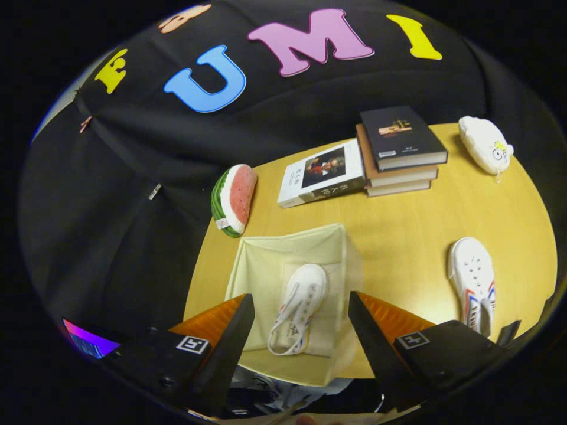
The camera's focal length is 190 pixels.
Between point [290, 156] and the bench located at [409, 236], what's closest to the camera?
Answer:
Measured from the camera, the closer of point [290, 156] and the bench located at [409, 236] is the bench located at [409, 236].
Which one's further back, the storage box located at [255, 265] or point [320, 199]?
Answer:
As for the storage box located at [255, 265] and point [320, 199], the farther away is point [320, 199].
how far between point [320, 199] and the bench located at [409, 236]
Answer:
Point [320, 199] and the bench located at [409, 236] are 0.277 m apart.
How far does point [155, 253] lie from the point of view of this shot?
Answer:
The scene depth at point [155, 253] is 0.891 m.
